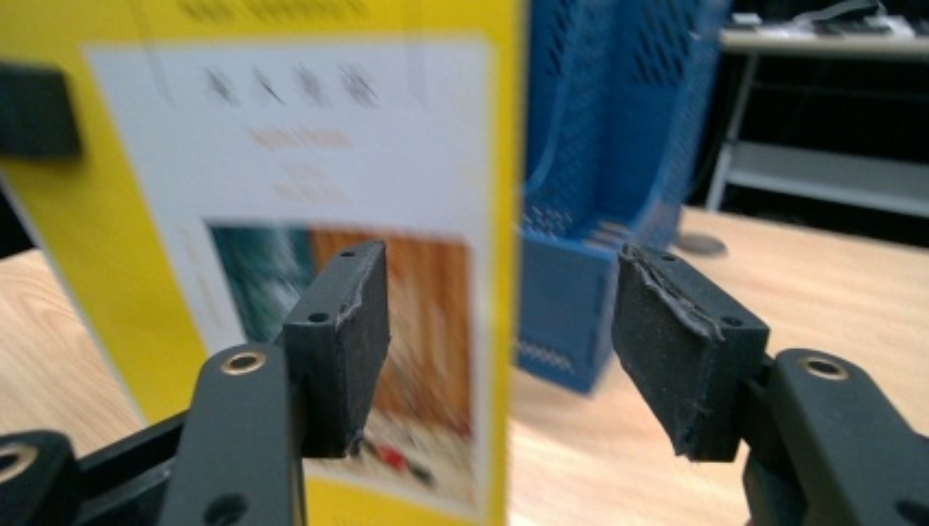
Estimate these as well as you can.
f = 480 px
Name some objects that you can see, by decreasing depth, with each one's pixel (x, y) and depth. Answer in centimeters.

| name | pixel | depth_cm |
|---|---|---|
| grey metal shelf | [866, 183] | 152.9 |
| blue plastic basket | [618, 90] | 43.8 |

